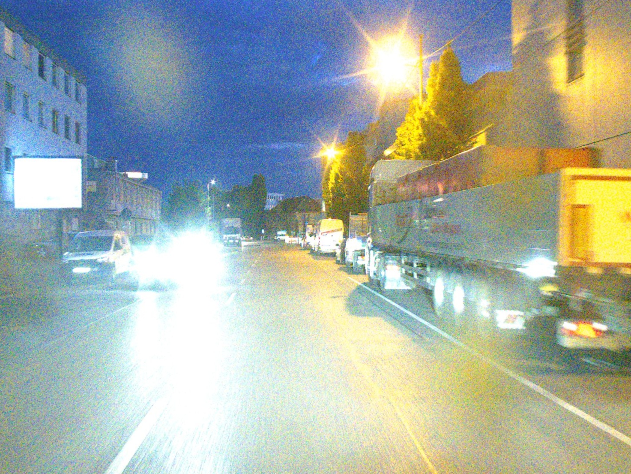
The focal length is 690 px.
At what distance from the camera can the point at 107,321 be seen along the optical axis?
40.4 feet

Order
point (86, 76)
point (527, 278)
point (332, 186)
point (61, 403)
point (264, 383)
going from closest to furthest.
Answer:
1. point (61, 403)
2. point (264, 383)
3. point (527, 278)
4. point (86, 76)
5. point (332, 186)

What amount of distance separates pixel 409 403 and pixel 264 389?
1429mm

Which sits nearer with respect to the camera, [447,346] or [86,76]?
[447,346]

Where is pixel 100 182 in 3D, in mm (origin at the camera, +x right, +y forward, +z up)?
(-19273, 61462, 4641)

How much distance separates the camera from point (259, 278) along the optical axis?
924 inches

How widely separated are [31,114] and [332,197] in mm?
30746

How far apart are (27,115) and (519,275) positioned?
3875cm

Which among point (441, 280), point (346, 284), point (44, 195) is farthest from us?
point (44, 195)

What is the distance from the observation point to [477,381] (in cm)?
746

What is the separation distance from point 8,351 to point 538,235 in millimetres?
7053

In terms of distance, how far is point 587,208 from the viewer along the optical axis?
23.7 ft

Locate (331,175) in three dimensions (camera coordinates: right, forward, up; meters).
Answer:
(1.69, 74.08, 6.23)

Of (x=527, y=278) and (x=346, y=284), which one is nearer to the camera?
(x=527, y=278)

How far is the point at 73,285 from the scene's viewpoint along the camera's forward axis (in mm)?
22375

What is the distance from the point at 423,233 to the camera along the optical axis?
1398 centimetres

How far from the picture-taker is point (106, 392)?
669 cm

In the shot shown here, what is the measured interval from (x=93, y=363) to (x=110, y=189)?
184 feet

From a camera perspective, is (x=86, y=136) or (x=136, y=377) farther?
(x=86, y=136)

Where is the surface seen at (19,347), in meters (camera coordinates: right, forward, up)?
(-4.11, 9.53, -1.46)

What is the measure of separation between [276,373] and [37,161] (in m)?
32.9

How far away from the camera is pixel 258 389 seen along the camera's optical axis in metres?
6.79

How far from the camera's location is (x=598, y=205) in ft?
23.7
